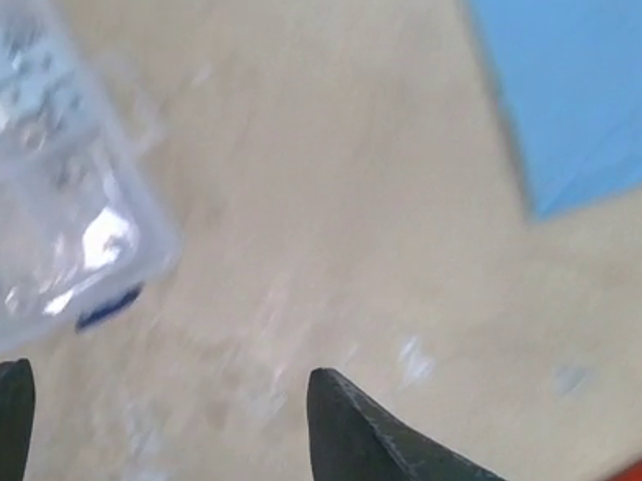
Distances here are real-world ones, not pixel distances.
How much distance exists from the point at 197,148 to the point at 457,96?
113 millimetres

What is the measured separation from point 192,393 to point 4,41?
0.593ft

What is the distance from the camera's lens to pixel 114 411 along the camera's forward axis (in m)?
0.339

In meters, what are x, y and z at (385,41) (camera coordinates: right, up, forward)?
(0.025, 0.083, 0.309)

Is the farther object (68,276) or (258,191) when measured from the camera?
(258,191)

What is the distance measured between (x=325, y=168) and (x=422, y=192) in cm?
4.4

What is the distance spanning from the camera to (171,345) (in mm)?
333

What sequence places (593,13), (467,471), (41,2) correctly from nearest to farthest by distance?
(467,471) < (41,2) < (593,13)

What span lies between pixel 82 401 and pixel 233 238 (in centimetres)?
11.3

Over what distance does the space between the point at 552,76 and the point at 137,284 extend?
19.1 cm

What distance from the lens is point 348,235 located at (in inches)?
12.82

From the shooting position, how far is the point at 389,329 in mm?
335

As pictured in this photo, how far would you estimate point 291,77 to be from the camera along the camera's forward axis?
0.310 meters

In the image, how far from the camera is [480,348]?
0.339 meters

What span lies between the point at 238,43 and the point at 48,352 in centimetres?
17.2

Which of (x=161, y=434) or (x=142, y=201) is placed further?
(x=161, y=434)

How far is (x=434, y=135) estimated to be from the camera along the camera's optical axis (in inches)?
12.53

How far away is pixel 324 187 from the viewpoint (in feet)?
1.053

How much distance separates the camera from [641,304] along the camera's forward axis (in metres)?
0.337

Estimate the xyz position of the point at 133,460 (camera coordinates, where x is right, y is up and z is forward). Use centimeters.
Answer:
(-9.5, -11.1, 34.5)

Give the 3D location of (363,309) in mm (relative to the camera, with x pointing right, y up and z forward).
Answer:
(18, -32, 333)

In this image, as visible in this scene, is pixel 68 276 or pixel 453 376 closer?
pixel 68 276

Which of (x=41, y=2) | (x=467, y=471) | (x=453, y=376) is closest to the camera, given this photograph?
(x=467, y=471)
